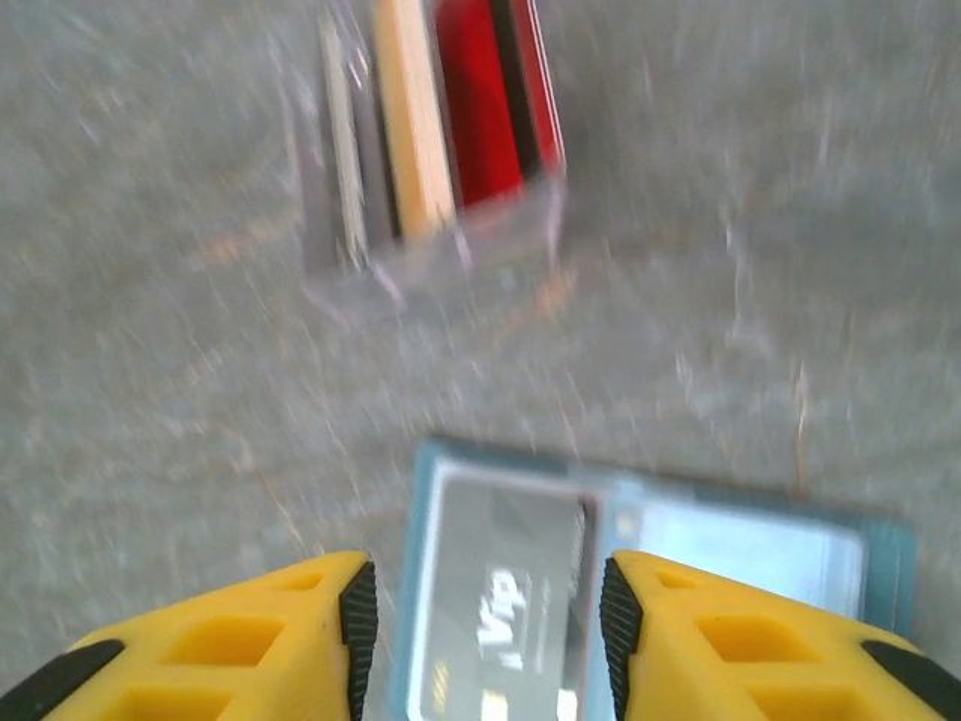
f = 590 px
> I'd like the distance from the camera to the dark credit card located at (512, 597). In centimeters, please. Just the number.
19.7
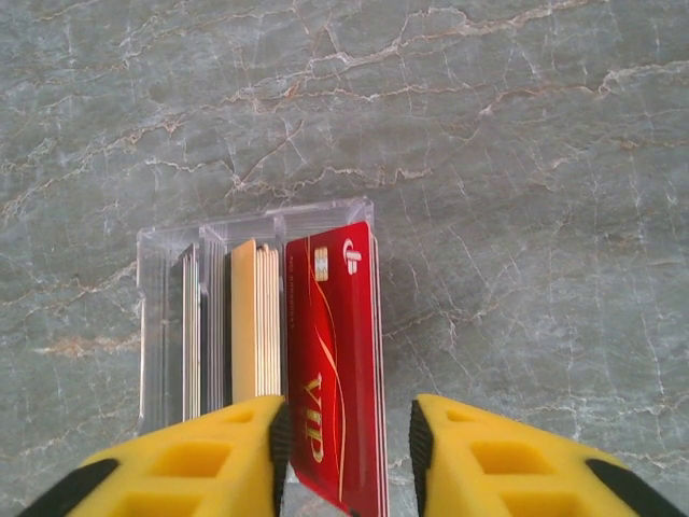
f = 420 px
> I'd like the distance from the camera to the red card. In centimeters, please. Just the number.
13.6
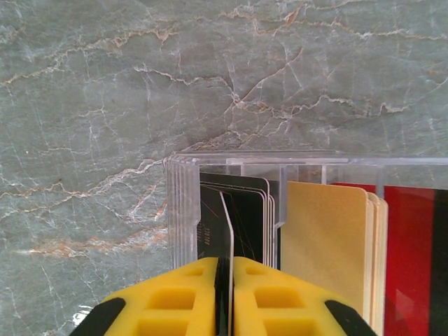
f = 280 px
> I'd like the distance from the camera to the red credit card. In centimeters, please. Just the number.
10.0
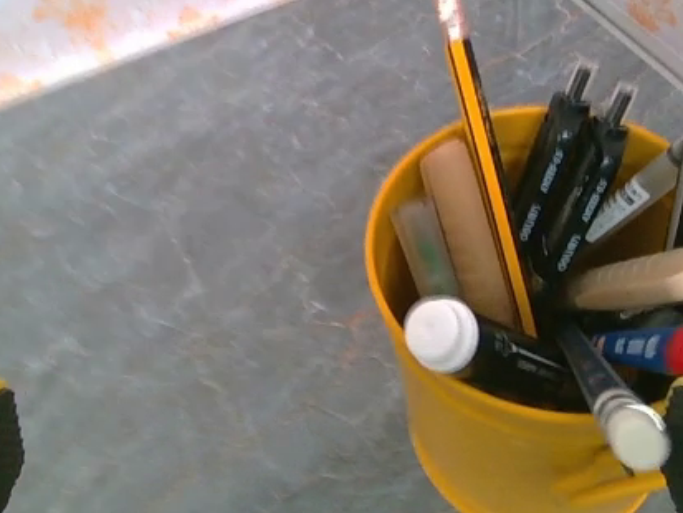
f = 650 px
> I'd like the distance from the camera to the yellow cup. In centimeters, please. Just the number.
16.3
